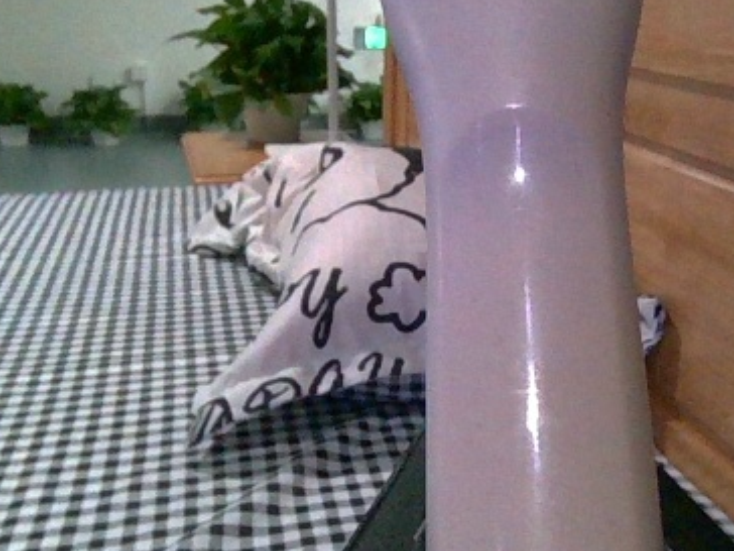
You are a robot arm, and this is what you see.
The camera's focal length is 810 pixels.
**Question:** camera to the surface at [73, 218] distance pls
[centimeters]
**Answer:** 122.0 cm from the camera.

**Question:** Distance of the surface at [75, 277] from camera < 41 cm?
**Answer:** no

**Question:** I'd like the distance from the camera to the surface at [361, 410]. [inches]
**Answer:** It's roughly 29.0 in from the lens.

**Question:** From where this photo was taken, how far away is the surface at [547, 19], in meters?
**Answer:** About 0.095 m from the camera.

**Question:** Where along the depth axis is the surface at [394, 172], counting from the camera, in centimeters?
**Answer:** Depth: 81.0 cm.

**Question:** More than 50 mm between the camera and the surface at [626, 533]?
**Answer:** yes

